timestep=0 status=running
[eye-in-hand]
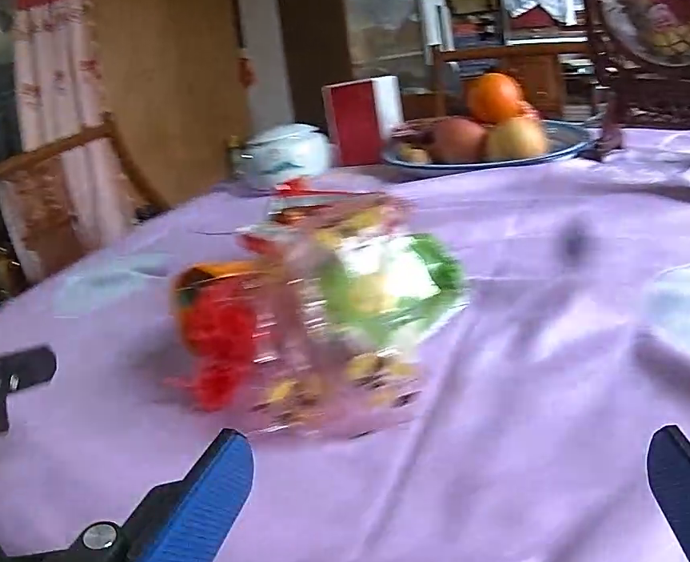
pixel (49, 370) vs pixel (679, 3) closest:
Pixel (49, 370)
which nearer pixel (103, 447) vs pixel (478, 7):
Pixel (103, 447)
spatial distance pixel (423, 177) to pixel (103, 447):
508 millimeters
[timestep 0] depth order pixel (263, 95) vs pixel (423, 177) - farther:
Pixel (263, 95)
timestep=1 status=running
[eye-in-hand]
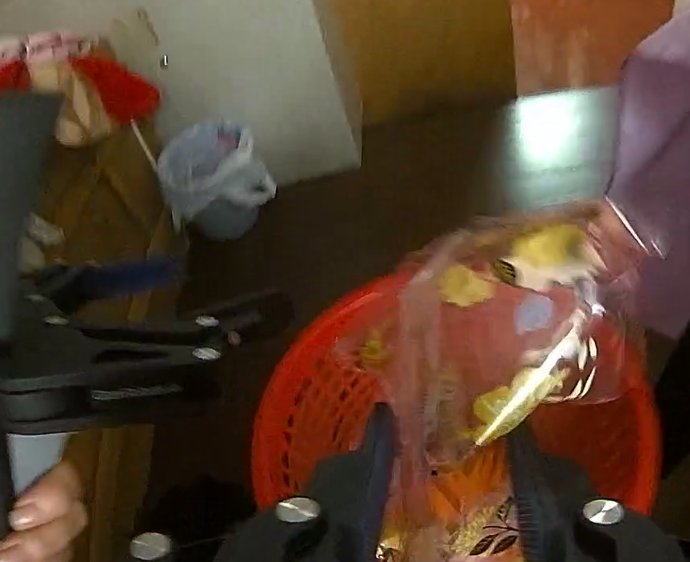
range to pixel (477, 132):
1325 millimeters
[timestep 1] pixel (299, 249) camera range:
1192 millimeters
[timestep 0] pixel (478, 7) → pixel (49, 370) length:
5639 millimeters
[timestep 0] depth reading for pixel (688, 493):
72 millimeters
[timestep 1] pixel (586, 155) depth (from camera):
1157 millimeters
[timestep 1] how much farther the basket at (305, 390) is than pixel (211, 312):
103 millimeters
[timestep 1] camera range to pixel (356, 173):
1330 millimeters
